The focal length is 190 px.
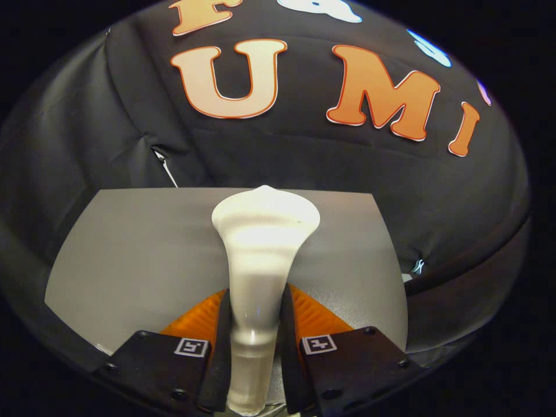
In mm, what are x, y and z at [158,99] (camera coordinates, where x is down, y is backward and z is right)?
(-497, -507, -441)

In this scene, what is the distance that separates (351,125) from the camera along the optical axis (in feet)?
1.80

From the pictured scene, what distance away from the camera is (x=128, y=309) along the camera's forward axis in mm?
126

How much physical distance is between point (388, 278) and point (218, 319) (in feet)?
0.61

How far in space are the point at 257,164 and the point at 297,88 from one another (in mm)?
387

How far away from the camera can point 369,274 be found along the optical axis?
0.18 m

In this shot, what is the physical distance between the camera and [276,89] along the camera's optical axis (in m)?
0.49

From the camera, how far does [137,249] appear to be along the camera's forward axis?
17.9cm

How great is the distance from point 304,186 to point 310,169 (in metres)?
0.11

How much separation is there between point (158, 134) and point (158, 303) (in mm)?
797

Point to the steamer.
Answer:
(260, 243)

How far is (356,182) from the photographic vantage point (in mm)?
742

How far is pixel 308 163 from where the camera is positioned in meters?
0.71

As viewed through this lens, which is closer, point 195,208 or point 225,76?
point 195,208

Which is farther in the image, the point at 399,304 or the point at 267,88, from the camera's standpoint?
the point at 267,88

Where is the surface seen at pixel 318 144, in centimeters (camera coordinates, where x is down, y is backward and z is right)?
(-26.3, -63.9, 14.9)

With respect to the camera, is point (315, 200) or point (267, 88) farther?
point (267, 88)

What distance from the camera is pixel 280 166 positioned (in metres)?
0.75
